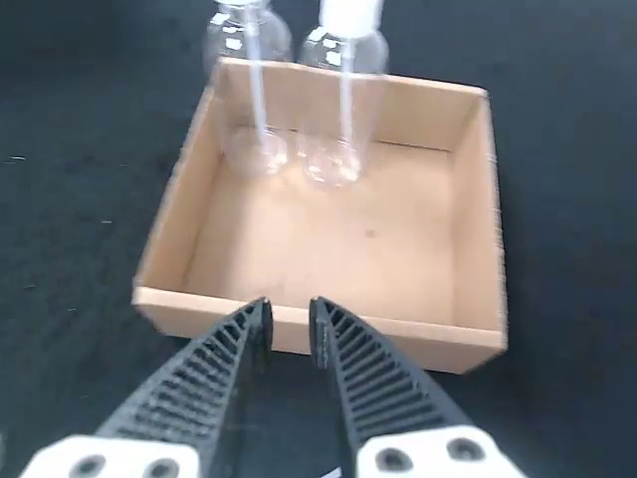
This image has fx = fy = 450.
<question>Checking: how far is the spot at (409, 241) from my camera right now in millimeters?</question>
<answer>Looks like 263 millimetres.</answer>
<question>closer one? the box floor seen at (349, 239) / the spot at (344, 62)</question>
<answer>the spot at (344, 62)</answer>
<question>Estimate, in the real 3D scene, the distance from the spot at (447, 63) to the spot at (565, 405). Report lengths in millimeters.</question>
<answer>Around 258 millimetres, point to point.</answer>
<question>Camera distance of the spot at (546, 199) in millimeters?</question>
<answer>Around 299 millimetres.</answer>
